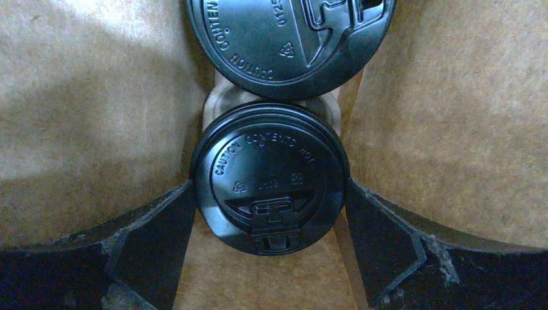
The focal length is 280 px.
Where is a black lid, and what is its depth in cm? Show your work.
Location: (288, 48)
Edges: (205, 50), (375, 50)
Span in the image = 375 - 205 = 170 px
True span ~ 7.3 cm
Depth = focal length * true span / span in the image = 280 * 7.3 / 170 = 12.0 cm
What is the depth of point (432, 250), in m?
0.068
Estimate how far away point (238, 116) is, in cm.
12.8
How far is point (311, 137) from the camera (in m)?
0.130
